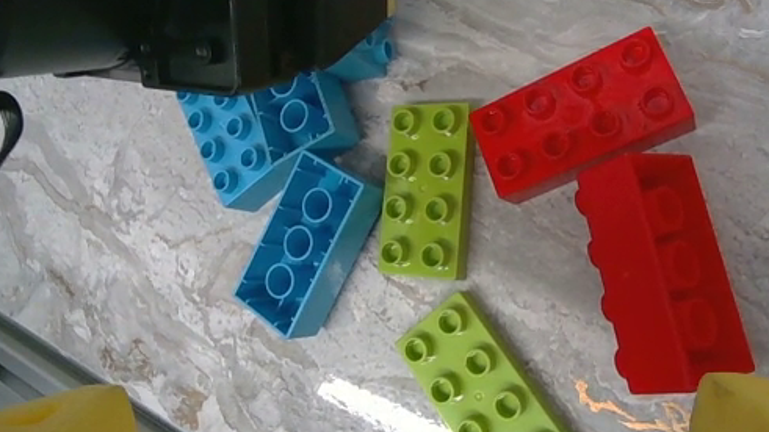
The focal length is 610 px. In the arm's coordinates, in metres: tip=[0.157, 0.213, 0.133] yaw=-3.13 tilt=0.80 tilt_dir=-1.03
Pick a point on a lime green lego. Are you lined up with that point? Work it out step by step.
Lime green lego: pixel (495, 415)
Going straight down, the gripper lands at: (585, 357)
Offset right in the image ≈ -0.027 m
Offset up in the image ≈ -0.017 m
Image right, in the arm's axes = (cos(yaw), sin(yaw)) = (cos(-3.13), sin(-3.13)) = (-1.000, -0.012)
Image up, in the arm's axes = (-sin(yaw), cos(yaw)) = (0.012, -1.000)
Move = offset right · image right + offset up · image up = -0.027 · (-1.000, -0.012) + (-0.017) · (0.012, -1.000) = (0.027, 0.017) m
Target = tip + move = (0.157, 0.213) + (0.027, 0.017) = (0.184, 0.230) m
Distance to move = √(0.027² + 0.017²) = 0.032 m
Lined up (within 0.02 m)? 0.032 ≥ 0.02, so no
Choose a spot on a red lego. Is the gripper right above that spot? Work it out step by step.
Red lego: pixel (614, 102)
Going straight down, the gripper lands at: (585, 357)
Offset right in the image ≈ 0.020 m
Offset up in the image ≈ 0.077 m
Image right, in the arm's axes = (cos(yaw), sin(yaw)) = (cos(-3.13), sin(-3.13)) = (-1.000, -0.012)
Image up, in the arm's axes = (-sin(yaw), cos(yaw)) = (0.012, -1.000)
Move = offset right · image right + offset up · image up = 0.020 · (-1.000, -0.012) + 0.077 · (0.012, -1.000) = (-0.019, -0.077) m
Target = tip + move = (0.157, 0.213) + (-0.019, -0.077) = (0.138, 0.136) m
Distance to move = √((-0.019)² + (-0.077)²) = 0.079 m
Lined up (within 0.02 m)? 0.079 ≥ 0.02, so no
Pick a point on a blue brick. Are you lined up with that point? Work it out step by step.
Blue brick: pixel (326, 215)
Going straight down, the gripper lands at: (585, 357)
Offset right in the image ≈ -0.084 m
Offset up in the image ≈ 0.052 m
Image right, in the arm's axes = (cos(yaw), sin(yaw)) = (cos(-3.13), sin(-3.13)) = (-1.000, -0.012)
Image up, in the arm's axes = (-sin(yaw), cos(yaw)) = (0.012, -1.000)
Move = offset right · image right + offset up · image up = -0.084 · (-1.000, -0.012) + 0.052 · (0.012, -1.000) = (0.085, -0.051) m
Target = tip + move = (0.157, 0.213) + (0.085, -0.051) = (0.242, 0.162) m
Distance to move = √(0.085² + (-0.051)²) = 0.099 m
Lined up (within 0.02 m)? 0.099 ≥ 0.02, so no
